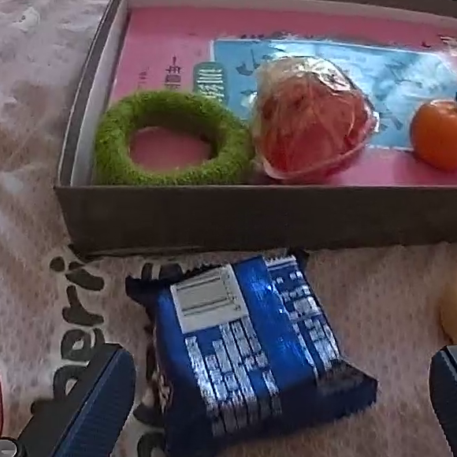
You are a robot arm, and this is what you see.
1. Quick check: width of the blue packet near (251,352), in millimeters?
55 mm.
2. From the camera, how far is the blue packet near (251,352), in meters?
0.140 m.
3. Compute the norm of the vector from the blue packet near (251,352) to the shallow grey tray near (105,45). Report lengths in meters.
0.206 m.
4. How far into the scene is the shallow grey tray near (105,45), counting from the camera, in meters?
0.256 m.
